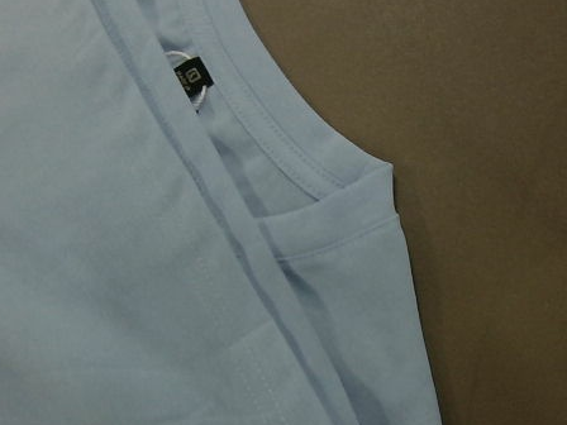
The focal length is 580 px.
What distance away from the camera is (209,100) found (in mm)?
245

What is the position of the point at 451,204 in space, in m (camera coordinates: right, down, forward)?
(0.059, -0.003, 0.203)

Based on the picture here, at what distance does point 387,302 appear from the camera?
200 millimetres

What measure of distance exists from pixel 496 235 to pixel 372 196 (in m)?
0.045

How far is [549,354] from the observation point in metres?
0.181

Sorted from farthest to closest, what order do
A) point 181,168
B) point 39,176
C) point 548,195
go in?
point 39,176 > point 181,168 > point 548,195

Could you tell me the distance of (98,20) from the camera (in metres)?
0.269

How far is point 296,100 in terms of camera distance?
232 mm

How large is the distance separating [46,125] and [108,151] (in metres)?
0.035

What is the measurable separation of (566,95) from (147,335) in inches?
6.91

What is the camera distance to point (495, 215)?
19.7 cm

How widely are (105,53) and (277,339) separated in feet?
0.486

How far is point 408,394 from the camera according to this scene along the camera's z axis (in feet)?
0.626

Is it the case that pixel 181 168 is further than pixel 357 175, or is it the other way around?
pixel 181 168

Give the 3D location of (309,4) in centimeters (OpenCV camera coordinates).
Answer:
(1.1, -8.5, 24.0)

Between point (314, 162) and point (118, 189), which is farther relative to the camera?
point (118, 189)

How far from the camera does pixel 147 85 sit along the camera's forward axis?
0.253 m

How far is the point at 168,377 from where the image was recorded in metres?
0.218

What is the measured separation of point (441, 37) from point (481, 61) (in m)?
0.019

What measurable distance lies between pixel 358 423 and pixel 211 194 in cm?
10.1

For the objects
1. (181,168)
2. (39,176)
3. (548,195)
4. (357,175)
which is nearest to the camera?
(548,195)

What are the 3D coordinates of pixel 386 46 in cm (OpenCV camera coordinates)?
(4.0, -6.5, 22.5)

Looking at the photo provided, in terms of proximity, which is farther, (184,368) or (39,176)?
(39,176)
